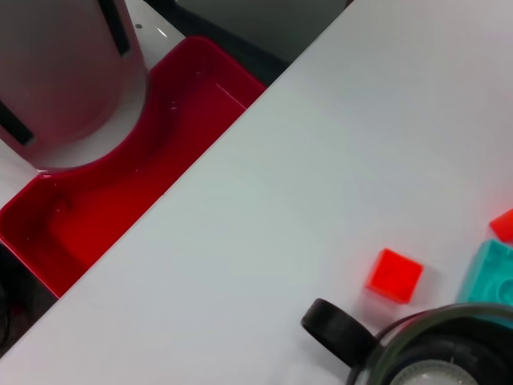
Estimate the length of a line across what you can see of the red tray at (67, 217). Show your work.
Actual size ≈ 36.5 cm
Edge pixels: (22, 261), (228, 56)
Apparent size = √((228 − 22)² + (261 − 56)²) = 291 px
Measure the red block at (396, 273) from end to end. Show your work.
Actual size ≈ 1.7 cm
Edge pixels: (385, 297), (404, 257)
Apparent size = √((404 − 385)² + (297 − 257)²) = 44 px
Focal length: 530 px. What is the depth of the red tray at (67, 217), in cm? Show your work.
Depth = focal length × actual size / apparent size = 530 × 36.5 / 291 = 66.5 cm
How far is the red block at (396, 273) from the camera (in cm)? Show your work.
Depth = focal length × actual size / apparent size = 530 × 1.7 / 44 = 20.5 cm
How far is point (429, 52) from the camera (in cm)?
23.7
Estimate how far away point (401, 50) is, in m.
0.238
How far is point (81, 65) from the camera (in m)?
0.578
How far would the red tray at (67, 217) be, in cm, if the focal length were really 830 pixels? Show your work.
Depth = focal length × actual size / apparent size = 830 × 36.5 / 291 = 104.1 cm
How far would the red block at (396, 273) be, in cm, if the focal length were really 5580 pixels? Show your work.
Depth = focal length × actual size / apparent size = 5580 × 1.7 / 44 = 215.6 cm
